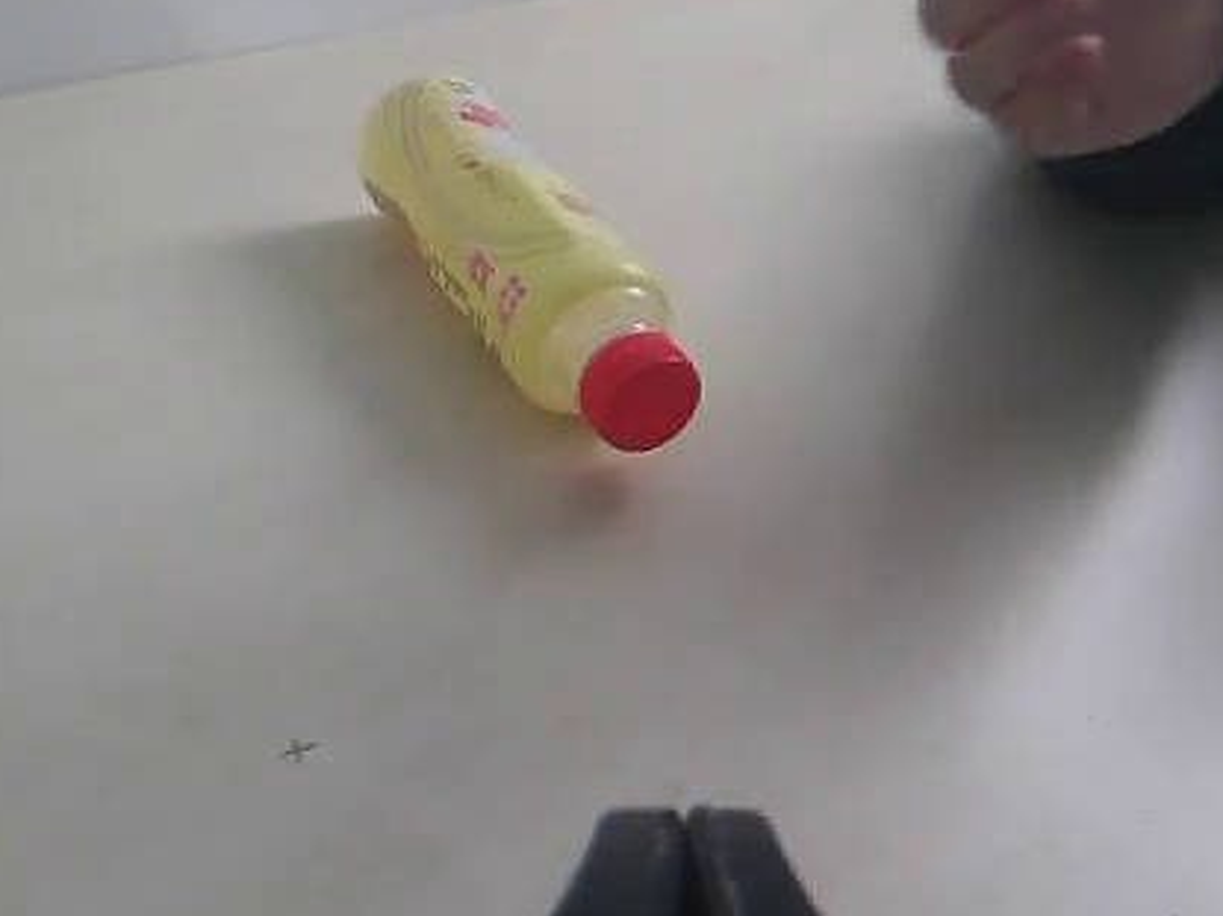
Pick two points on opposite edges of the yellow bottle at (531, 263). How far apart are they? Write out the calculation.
Actual span ≈ 5.9 cm
Opposite edges: (470, 320), (590, 211)
Span in pixels = √((590 - 470)² + (320 - 211)²) = 162 px
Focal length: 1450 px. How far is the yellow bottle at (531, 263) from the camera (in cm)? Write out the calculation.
Distance = focal length · actual span / span in pixels = 1450 · 5.9 / 162 = 52.8 cm
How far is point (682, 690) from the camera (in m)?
0.441
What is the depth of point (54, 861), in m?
0.361
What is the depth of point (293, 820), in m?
0.382
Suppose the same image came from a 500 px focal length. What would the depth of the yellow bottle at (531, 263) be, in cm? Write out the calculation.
Distance = focal length · actual span / span in pixels = 500 · 5.9 / 162 = 18.2 cm
